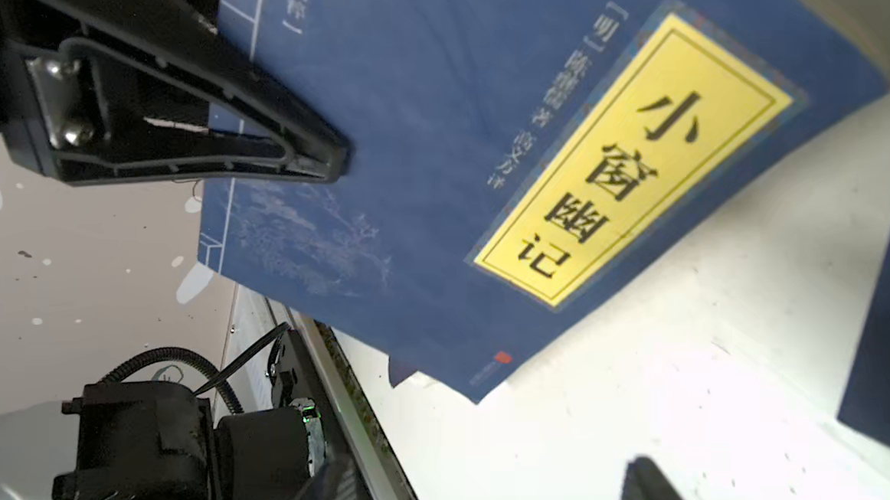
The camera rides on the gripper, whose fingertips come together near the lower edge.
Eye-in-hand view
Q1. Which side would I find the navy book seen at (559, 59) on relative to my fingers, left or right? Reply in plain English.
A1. The lateral correction needed for the navy book seen at (559, 59) is to the right.

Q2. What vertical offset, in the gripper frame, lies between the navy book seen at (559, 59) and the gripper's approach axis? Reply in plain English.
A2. The up/down offset of the navy book seen at (559, 59) from the tool axis, in the gripper's own frame, is 6.3 cm up.

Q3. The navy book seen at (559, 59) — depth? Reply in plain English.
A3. Seen from the camera, the navy book seen at (559, 59) lies at a depth of 10.7 cm.

